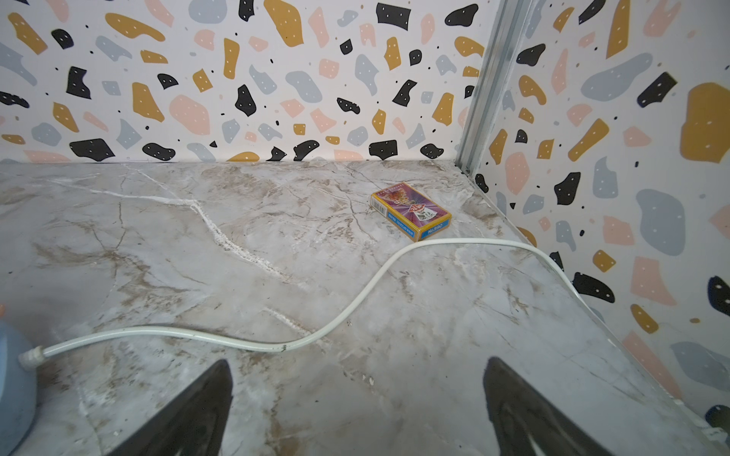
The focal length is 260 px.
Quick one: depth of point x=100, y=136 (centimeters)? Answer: 41.6
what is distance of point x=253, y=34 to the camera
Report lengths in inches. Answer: 14.7
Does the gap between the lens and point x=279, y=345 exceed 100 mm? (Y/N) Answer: Y.
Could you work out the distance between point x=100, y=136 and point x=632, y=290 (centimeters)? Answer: 74.6
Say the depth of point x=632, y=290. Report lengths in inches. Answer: 10.4
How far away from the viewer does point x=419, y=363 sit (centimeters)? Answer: 19.7
